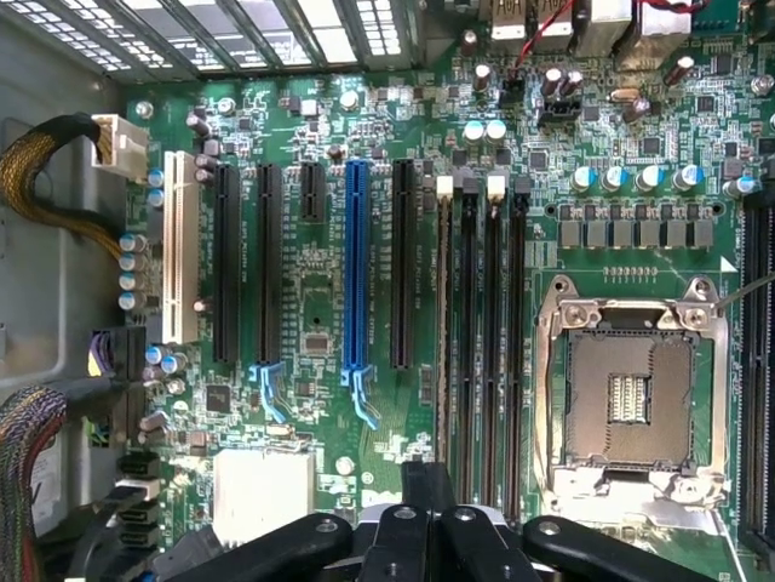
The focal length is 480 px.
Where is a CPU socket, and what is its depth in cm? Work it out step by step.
Pixel: (629, 399)
Opposite edges: (629, 518), (633, 299)
Size in pixels = sqrt((633 - 629)^2 + (518 - 299)^2) = 219 px
Physical size: about 8.9 cm
Depth = focal length * physical size / size in pixels = 480 * 8.9 / 219 = 19.5 cm
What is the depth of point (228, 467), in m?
0.214
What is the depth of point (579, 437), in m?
0.202
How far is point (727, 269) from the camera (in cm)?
19.5
